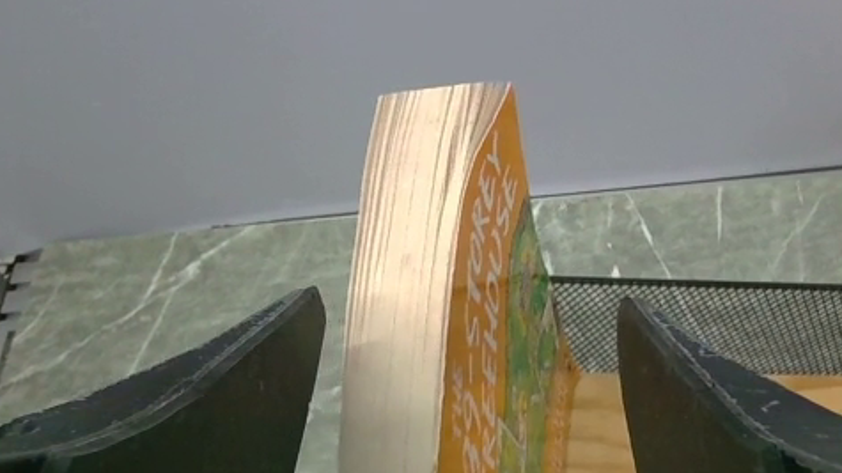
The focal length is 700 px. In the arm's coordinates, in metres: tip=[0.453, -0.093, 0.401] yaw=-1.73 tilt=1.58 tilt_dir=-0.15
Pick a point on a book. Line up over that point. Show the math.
Book: at (459, 367)
Spot straight below the gripper: (467, 360)
Offset right in the image ≈ -0.002 m
Offset up in the image ≈ 0.000 m
Image right, in the arm's axes = (cos(yaw), sin(yaw)) = (cos(-1.73), sin(-1.73)) = (-0.159, -0.987)
Image up, in the arm's axes = (-sin(yaw), cos(yaw)) = (0.987, -0.159)
Move = offset right · image right + offset up · image up = -0.002 · (-0.159, -0.987) + 0.000 · (0.987, -0.159) = (0.000, 0.002) m
Goal = tip + move = (0.453, -0.093) + (0.000, 0.002) = (0.453, -0.091) m
Length of the move = √(0.000² + 0.002²) = 0.002 m
Already lined up (within 0.02 m)? 0.002 < 0.02, so yes
